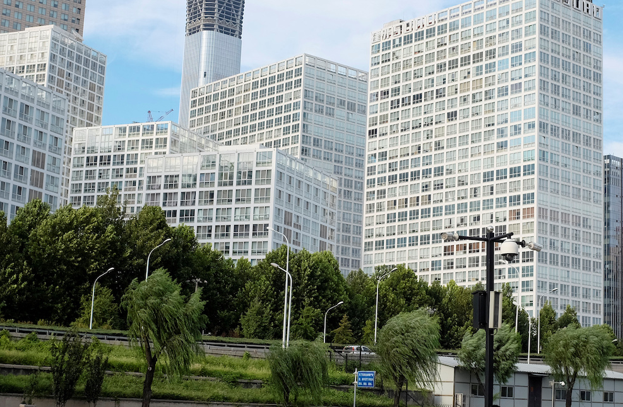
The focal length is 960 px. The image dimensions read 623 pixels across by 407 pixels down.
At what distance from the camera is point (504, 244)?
22.2 m

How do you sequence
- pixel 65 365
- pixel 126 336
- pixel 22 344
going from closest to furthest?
1. pixel 65 365
2. pixel 22 344
3. pixel 126 336

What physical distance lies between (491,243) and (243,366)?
51.5 m

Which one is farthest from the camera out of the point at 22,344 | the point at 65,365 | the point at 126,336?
the point at 126,336

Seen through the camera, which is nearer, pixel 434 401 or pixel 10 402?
pixel 10 402

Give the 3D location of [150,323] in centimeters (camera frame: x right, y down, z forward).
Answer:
(-932, 701, 5666)

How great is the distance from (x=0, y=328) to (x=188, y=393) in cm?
1705

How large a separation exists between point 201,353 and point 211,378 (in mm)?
6225

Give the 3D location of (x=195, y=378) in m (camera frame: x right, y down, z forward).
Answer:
(-7.71, 11.73, 64.84)

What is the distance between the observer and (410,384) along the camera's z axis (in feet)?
224

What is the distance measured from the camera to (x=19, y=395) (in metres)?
53.9

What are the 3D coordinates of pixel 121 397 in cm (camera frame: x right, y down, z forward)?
(-1101, 1133, 5686)

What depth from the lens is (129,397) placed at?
57.1 m

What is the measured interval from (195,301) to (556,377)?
3261 centimetres

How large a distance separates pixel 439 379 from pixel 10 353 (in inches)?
1203

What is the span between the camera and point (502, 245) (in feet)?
74.1

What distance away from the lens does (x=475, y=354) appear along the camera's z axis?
235ft

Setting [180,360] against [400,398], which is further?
[400,398]

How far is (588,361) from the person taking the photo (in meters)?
72.7

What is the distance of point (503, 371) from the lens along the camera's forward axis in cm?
7277

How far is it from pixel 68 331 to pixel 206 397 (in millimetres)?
10670

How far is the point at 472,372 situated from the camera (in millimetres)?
72599
